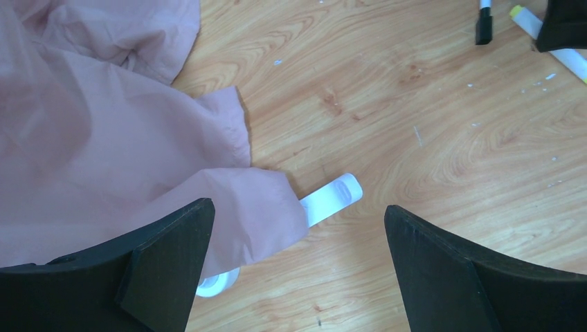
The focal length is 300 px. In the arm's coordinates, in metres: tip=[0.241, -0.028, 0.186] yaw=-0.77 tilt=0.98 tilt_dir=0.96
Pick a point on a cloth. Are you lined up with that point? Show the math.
Cloth: at (119, 149)
Where the gripper would land, going straight down: (334, 201)
Error right in the picture ≈ -0.221 m
Error up in the picture ≈ 0.051 m
Picture right, in the arm's axes = (cos(yaw), sin(yaw)) = (cos(-0.77), sin(-0.77)) = (0.718, -0.696)
Picture up, in the arm's axes = (-sin(yaw), cos(yaw)) = (0.696, 0.718)
Move = error right × picture right + error up × picture up = -0.221 × (0.718, -0.696) + 0.051 × (0.696, 0.718) = (-0.123, 0.190) m
Target = tip + move = (0.241, -0.028) + (-0.123, 0.190) = (0.118, 0.162) m
Distance to move = √((-0.123)² + 0.190²) = 0.226 m
Lined up (within 0.02 m)? 0.226 ≥ 0.02, so no
